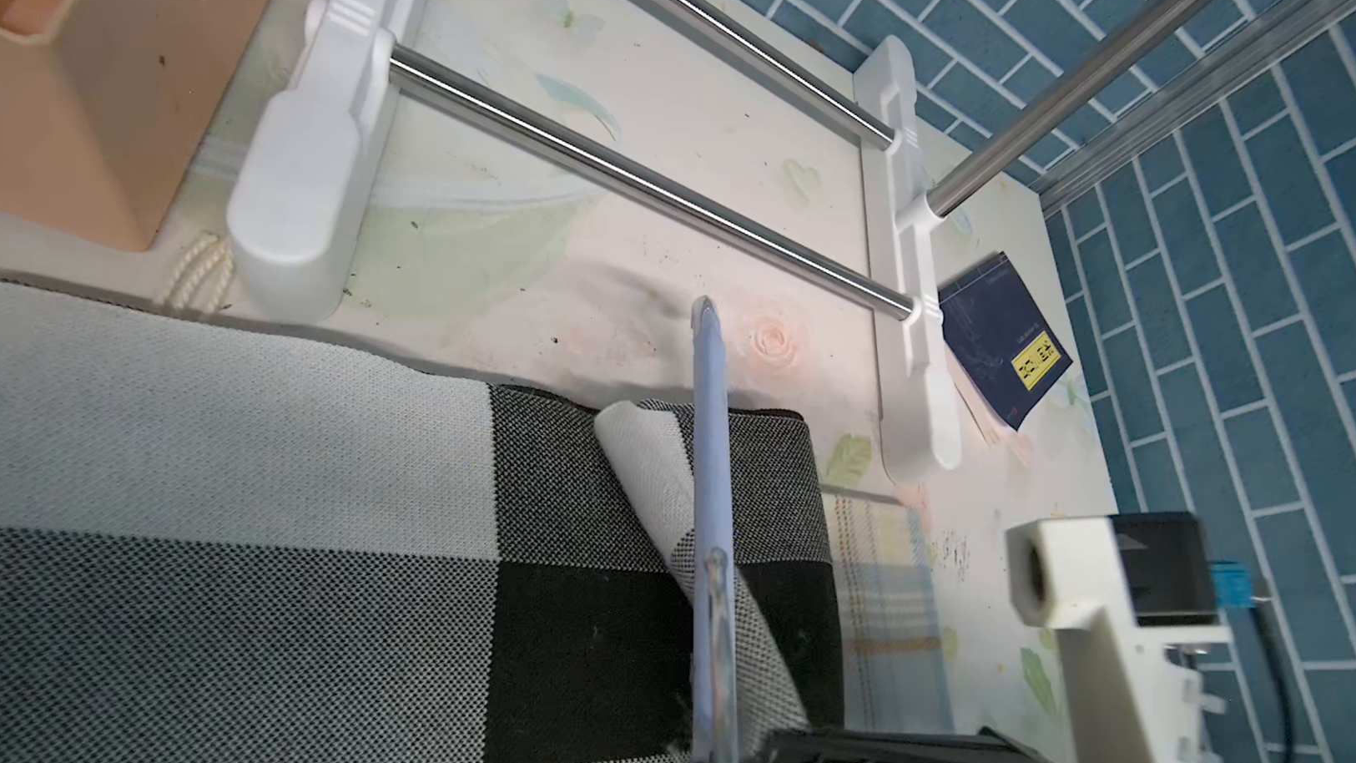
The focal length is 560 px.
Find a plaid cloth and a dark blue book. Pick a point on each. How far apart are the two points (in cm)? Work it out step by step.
Plaid cloth: pixel (318, 621), depth ≈ 19.5 cm
Dark blue book: pixel (1002, 340), depth ≈ 53.0 cm
Gap across the image ≈ 43.2 cm
Depth gap = 53.0 - 19.5 = 33.5 cm
Total distance = √(gap across the image² + depth gap²) = √(43.2² + 33.5²) = 54.7 cm
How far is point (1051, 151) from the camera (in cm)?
67.3
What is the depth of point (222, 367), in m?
0.202
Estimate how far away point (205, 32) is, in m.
0.216
